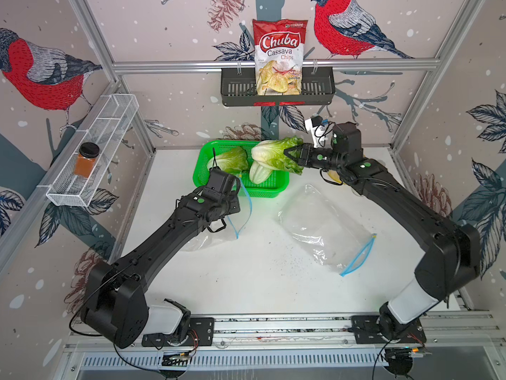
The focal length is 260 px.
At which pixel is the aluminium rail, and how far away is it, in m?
(229, 332), 0.761 m
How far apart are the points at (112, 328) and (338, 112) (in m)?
1.09
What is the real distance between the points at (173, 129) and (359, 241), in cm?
92.8
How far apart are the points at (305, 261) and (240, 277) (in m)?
0.23
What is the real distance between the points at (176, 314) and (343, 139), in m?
0.58
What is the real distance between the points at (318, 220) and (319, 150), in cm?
34.0
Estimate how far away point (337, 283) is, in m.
0.83
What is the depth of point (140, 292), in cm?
41.1
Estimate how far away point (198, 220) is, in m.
0.55
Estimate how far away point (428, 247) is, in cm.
45.1
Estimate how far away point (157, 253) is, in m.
0.47
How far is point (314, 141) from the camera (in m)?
0.71
